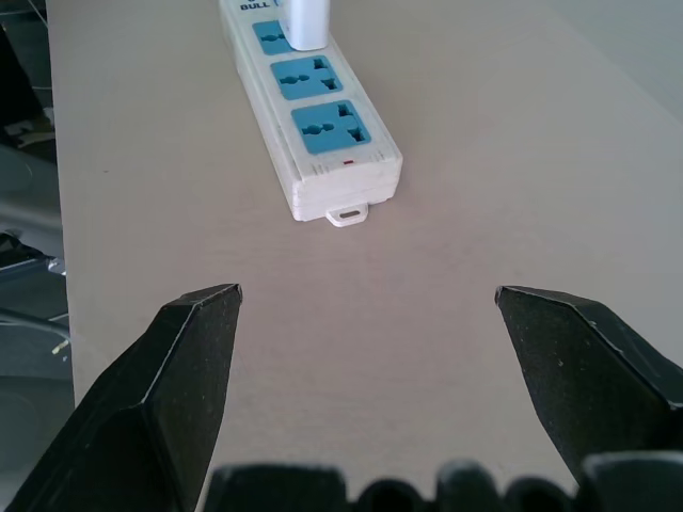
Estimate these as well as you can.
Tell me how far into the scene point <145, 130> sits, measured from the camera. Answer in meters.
Close to 0.254 meters.
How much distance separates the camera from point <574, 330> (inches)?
Close to 2.9 inches.
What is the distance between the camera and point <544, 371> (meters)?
It's 0.082 meters away.
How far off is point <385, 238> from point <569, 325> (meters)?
About 0.155 meters.
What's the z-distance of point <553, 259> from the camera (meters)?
It's about 0.232 meters away.
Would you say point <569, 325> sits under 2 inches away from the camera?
Nope.
